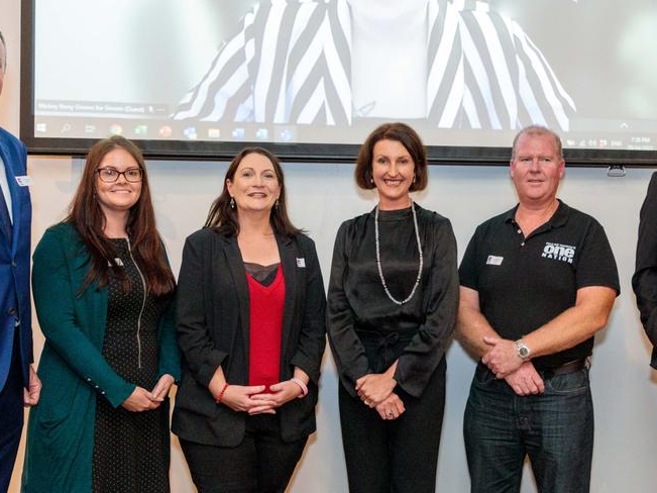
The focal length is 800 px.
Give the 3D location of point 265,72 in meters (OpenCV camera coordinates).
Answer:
(-0.24, -0.68, 3.19)

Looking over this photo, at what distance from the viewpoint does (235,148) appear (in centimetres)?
318

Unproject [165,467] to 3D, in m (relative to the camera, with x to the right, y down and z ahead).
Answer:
(-0.48, 0.66, 2.53)

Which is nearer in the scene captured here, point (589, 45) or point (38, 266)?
point (38, 266)

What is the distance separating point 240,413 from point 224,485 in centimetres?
22

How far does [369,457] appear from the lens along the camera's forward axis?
2.57 m

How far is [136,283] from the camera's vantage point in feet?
8.13

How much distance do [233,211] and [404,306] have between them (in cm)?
64

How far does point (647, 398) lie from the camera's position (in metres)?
3.23

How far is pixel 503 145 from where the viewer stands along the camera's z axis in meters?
3.17

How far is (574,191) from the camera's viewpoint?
323 cm

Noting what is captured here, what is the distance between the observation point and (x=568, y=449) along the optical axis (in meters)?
2.51

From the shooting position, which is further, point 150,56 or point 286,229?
point 150,56

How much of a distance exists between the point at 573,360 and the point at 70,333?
1.53 meters

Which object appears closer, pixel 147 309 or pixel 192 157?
pixel 147 309

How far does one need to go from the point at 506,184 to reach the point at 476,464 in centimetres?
118

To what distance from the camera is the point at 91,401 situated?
2.41 m

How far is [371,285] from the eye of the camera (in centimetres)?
260

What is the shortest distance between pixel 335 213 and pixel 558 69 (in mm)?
1089

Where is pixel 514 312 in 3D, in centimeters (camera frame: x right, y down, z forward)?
(61, 22, 258)

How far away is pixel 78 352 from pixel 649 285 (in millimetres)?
1756
